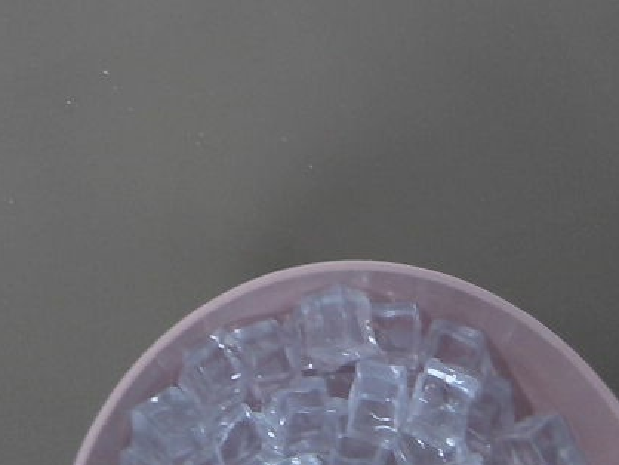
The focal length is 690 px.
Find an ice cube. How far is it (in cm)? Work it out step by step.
Pixel: (381, 385)
Edges: (369, 440), (386, 363)
Size in pixels = √((386 − 369)² + (440 − 363)²) = 79 px
True size ≈ 2.9 cm
Depth = focal length × true size / size in pixels = 690 × 2.9 / 79 = 25.3 cm
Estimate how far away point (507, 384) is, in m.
0.267
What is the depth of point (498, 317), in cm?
24.2
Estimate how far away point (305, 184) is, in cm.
34.6
